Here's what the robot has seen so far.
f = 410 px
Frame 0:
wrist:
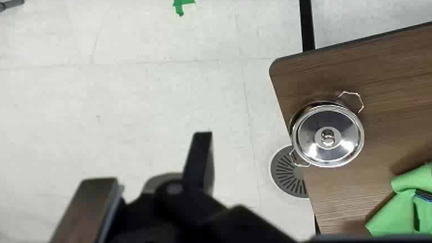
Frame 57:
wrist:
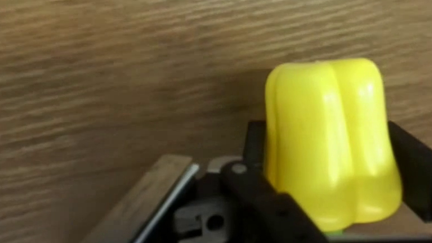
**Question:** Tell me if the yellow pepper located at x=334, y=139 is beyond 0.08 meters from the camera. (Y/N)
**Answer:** Y

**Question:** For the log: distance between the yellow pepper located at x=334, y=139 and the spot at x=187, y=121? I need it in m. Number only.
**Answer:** 0.07

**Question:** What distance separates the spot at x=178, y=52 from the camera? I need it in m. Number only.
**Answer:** 0.18

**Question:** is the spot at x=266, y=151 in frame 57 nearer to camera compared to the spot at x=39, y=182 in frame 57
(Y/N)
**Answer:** Y

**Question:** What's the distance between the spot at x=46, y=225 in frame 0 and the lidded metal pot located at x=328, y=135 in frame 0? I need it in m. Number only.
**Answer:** 1.91

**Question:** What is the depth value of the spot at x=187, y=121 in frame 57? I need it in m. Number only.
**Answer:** 0.19

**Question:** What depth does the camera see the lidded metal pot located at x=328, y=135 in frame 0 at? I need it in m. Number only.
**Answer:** 0.57

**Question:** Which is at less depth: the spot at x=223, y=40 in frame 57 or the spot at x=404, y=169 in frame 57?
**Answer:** spot at x=404, y=169 in frame 57

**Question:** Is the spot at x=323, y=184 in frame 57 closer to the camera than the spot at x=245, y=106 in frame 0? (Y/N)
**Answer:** Y

